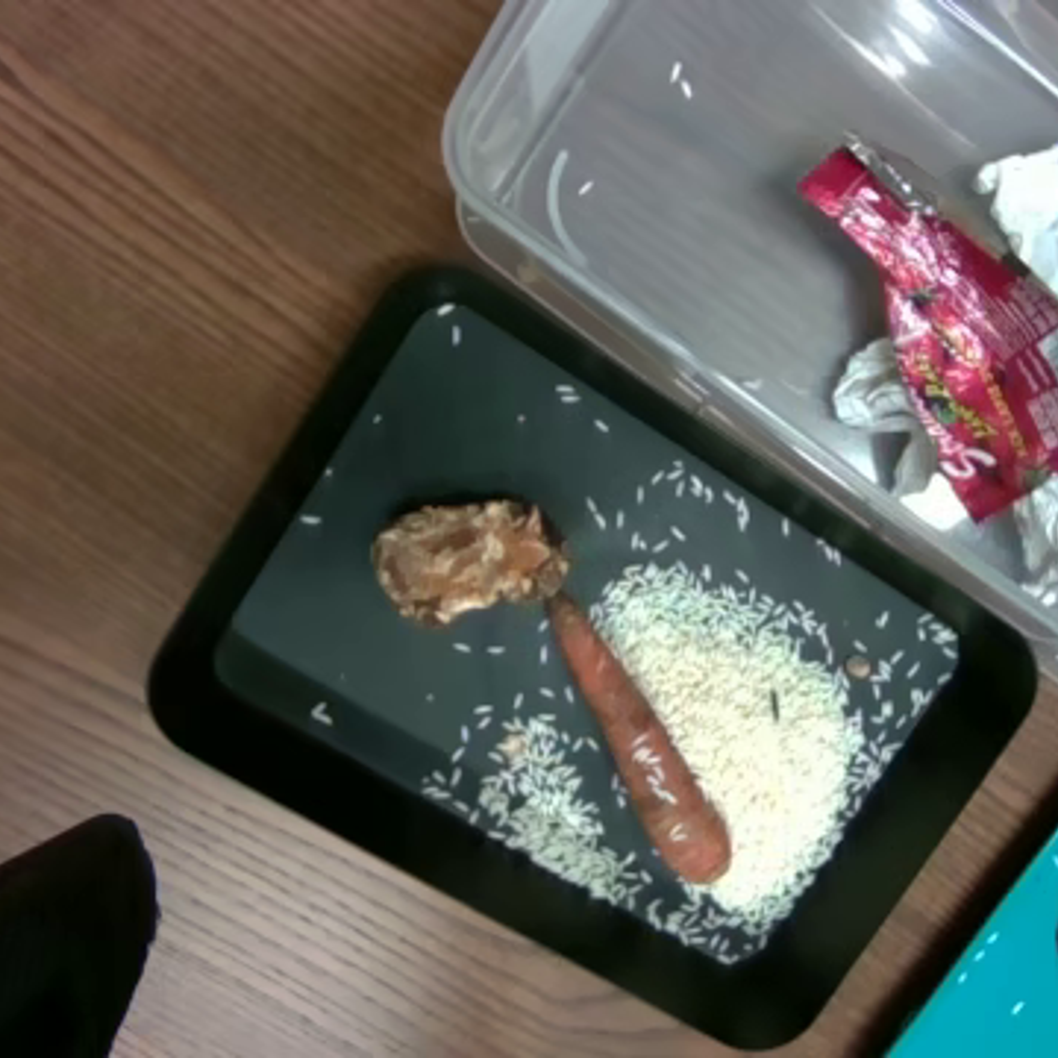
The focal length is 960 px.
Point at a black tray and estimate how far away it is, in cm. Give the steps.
Pixel: (292, 633)
Opposite edges: (270, 473), (906, 881)
Size in pixels = sqrt((906 - 270)**2 + (881 - 473)**2) = 756 px
Actual size ~ 27.4 cm
Distance = focal length * actual size / size in pixels = 960 * 27.4 / 756 = 34.8 cm
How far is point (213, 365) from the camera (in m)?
0.336
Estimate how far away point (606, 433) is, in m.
0.352
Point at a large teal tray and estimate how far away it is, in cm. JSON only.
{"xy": [997, 1012], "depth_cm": 40.8}
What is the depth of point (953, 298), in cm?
31.9
